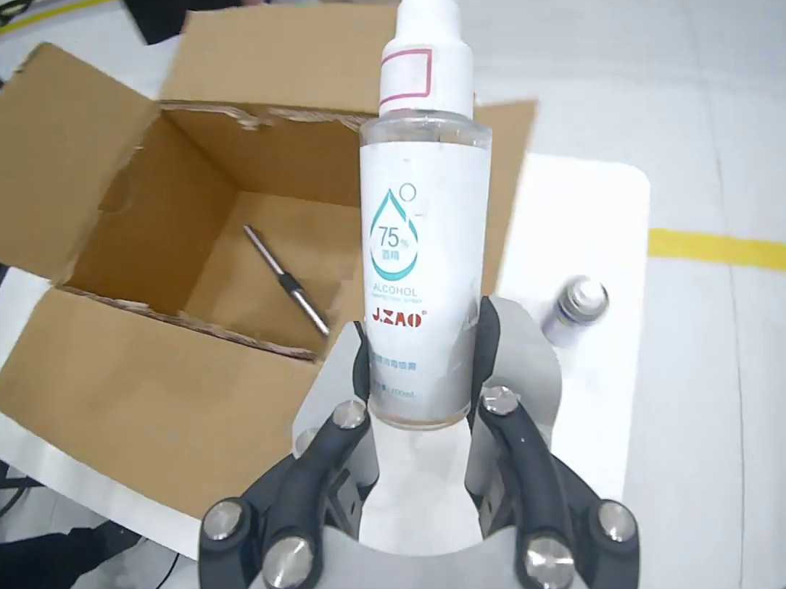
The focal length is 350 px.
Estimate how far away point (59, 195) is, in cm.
32.4
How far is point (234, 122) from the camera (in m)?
0.368
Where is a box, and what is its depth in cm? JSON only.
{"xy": [164, 361], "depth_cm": 27.3}
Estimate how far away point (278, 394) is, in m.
0.256
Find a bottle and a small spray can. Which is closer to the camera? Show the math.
Bottle: at (425, 156), depth ≈ 8.9 cm
Small spray can: at (582, 300), depth ≈ 30.6 cm
Compare the depths: 8.9 < 30.6
Closer: bottle
